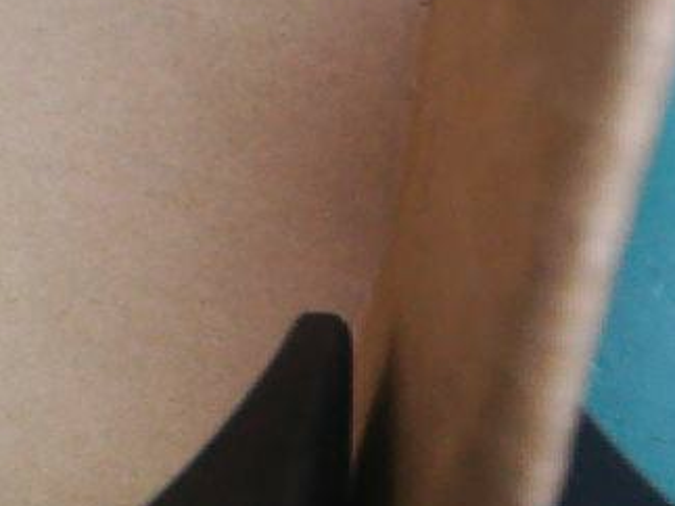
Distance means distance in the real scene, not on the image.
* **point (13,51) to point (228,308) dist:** 5 cm
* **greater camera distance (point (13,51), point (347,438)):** point (13,51)
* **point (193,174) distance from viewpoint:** 16 cm
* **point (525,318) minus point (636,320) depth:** -8 cm
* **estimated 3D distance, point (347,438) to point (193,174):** 6 cm
